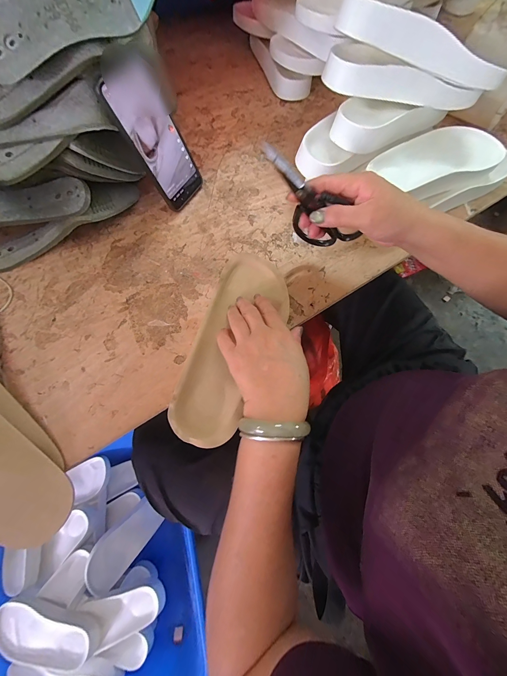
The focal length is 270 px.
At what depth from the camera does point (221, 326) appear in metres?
0.342

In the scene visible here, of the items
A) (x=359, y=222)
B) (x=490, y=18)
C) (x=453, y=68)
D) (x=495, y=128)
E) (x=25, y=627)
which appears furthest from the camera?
(x=25, y=627)

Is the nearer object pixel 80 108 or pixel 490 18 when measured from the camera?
pixel 80 108

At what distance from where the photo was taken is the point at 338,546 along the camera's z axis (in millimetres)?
308

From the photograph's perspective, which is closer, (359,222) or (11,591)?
(359,222)

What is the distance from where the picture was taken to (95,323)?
1.210 feet

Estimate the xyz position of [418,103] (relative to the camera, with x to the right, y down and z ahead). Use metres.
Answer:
(0.241, -0.343, 0.391)

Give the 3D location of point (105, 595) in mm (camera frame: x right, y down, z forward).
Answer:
(-331, 576, 598)

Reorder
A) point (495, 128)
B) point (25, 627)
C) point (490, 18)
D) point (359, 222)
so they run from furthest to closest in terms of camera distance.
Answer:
point (25, 627)
point (495, 128)
point (490, 18)
point (359, 222)

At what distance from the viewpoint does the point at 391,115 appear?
0.398m

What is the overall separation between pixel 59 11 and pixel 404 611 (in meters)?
0.589

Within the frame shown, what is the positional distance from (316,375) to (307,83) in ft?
2.272

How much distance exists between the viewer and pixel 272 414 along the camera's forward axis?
9.68 inches

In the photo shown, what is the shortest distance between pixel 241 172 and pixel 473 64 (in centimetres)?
33.6

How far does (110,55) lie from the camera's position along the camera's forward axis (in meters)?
0.288

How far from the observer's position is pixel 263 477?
238mm

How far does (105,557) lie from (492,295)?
91.9 centimetres

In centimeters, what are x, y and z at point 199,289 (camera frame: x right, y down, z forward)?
(-7.8, -7.0, 38.8)

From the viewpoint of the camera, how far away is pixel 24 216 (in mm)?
368

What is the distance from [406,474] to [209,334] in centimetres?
24.1

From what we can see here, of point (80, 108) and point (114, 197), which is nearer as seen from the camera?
point (80, 108)

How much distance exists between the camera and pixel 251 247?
412 millimetres

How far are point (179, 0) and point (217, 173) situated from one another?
1.452ft
